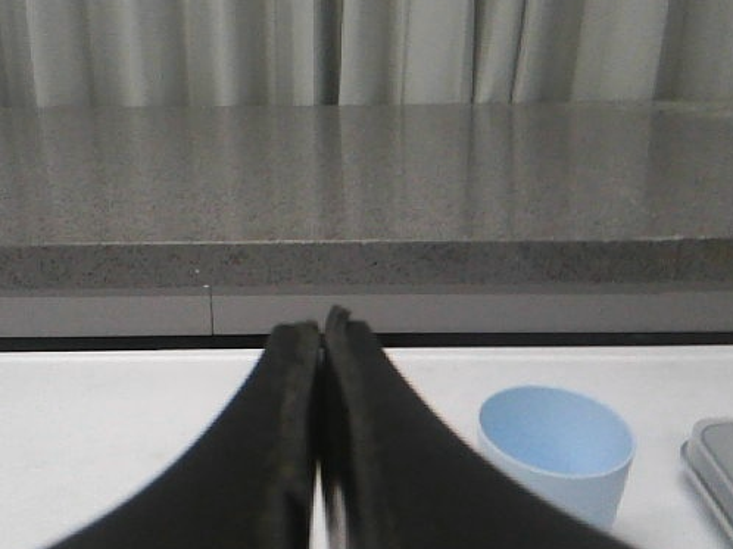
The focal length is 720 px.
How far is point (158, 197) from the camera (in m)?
0.69
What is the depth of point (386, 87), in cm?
118.8
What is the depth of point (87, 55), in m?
1.16
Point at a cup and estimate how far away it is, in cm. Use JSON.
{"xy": [555, 440], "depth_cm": 40.0}
